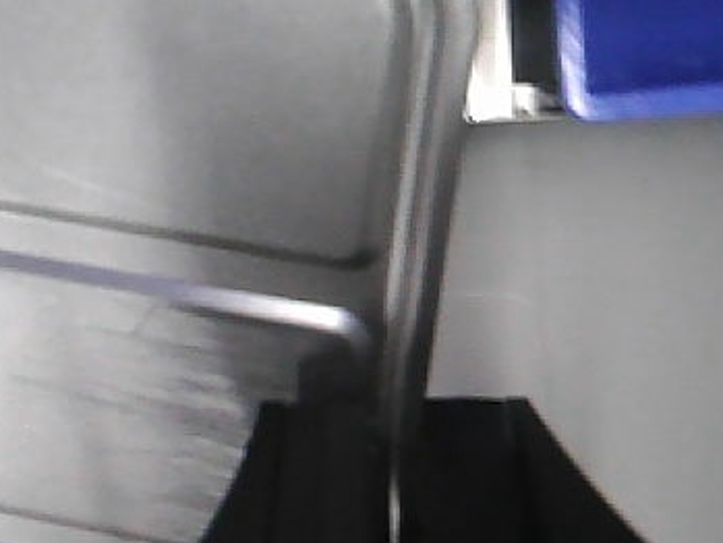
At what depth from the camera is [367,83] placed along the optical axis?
117 mm

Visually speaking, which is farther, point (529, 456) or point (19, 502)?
point (19, 502)

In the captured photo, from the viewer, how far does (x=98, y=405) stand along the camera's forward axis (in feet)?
0.44

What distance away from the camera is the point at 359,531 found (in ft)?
0.29

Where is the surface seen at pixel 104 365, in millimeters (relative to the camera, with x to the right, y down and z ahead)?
(-32, 12, 131)

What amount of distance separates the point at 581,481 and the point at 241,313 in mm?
49

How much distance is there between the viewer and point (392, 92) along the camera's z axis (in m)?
0.12

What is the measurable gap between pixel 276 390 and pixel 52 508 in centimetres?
3.7

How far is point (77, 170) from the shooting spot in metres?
0.12

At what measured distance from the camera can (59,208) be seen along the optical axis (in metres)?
0.13

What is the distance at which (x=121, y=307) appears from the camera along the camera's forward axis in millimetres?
128

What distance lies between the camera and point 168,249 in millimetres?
125

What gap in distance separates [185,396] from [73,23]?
0.05 metres

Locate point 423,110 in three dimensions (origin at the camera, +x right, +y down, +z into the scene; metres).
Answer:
(0.007, -0.018, 0.116)

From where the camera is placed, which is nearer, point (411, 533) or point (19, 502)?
point (411, 533)
